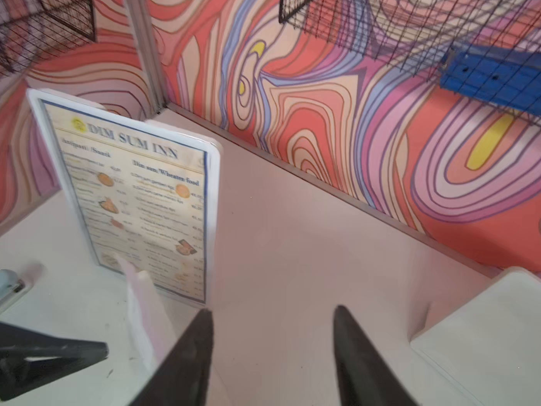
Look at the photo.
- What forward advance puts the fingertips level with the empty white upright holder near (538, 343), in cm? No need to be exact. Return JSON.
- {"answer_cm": 14}
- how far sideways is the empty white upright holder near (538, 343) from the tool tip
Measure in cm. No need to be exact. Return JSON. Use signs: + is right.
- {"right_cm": 33}
